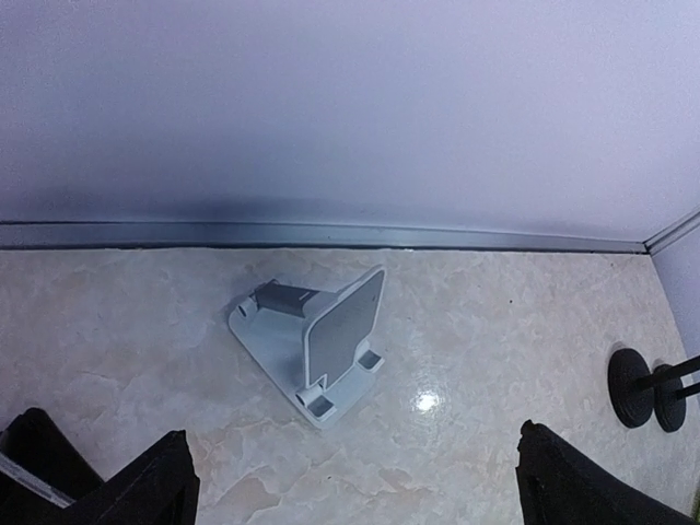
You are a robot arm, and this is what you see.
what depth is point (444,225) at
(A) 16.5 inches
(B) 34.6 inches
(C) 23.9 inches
(A)
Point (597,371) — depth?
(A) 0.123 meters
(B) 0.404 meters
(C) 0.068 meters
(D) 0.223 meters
(B)
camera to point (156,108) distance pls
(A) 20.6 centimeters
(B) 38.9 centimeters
(A)
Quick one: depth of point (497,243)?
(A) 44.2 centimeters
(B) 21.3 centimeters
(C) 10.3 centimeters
(A)
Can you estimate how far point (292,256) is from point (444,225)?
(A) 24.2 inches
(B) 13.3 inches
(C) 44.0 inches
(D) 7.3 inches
(D)
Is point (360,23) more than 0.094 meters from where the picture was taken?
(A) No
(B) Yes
(B)
